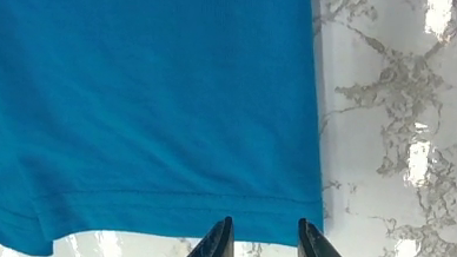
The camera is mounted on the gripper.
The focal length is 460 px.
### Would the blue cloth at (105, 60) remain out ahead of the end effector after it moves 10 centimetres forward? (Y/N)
N

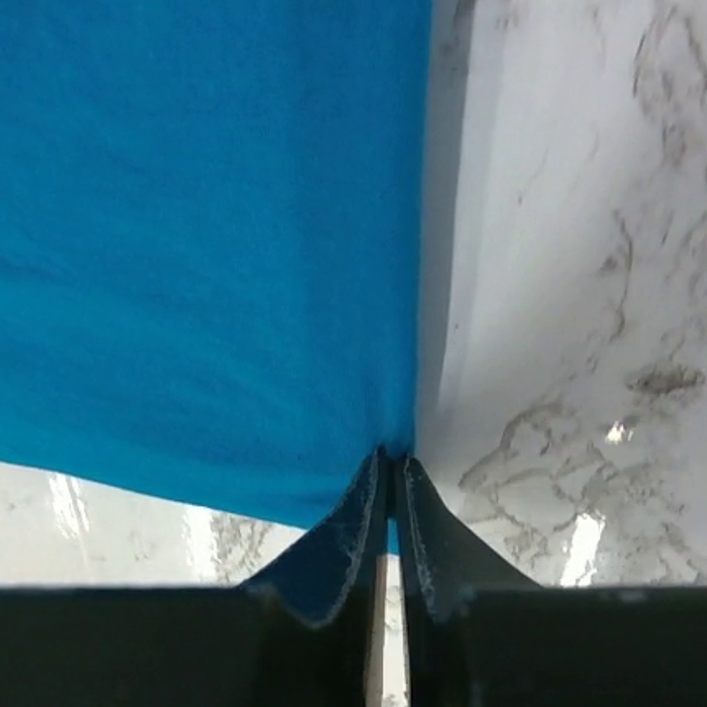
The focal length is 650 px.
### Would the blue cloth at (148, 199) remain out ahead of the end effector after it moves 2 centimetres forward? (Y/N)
Y

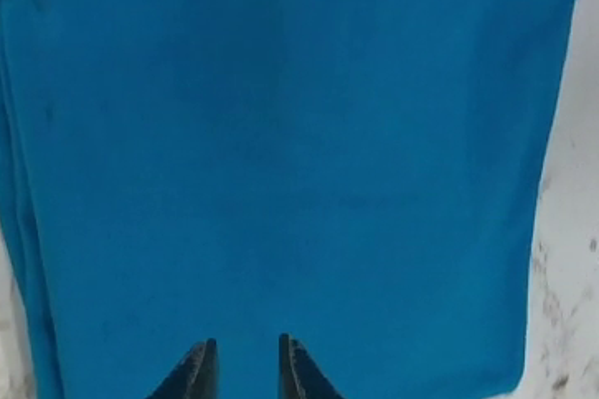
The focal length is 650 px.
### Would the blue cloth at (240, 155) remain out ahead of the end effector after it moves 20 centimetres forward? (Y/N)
N

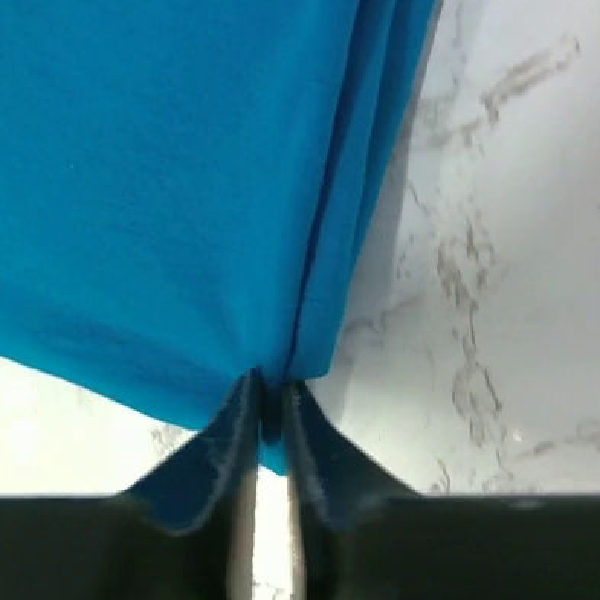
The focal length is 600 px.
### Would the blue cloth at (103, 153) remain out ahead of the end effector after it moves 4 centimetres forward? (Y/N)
Y

